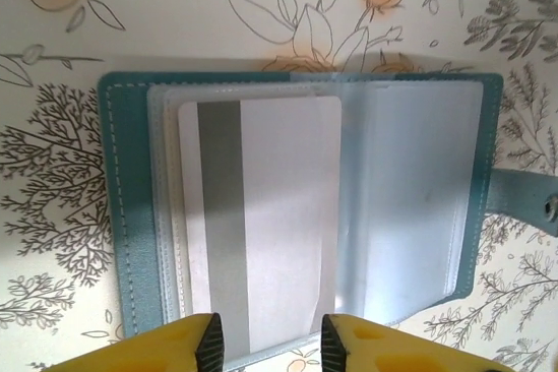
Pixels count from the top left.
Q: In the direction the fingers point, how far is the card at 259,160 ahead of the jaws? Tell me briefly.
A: Something like 4.4 centimetres.
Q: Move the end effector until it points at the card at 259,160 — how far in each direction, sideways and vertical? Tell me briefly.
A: Jog 0.4 centimetres to the left and 2.6 centimetres up.
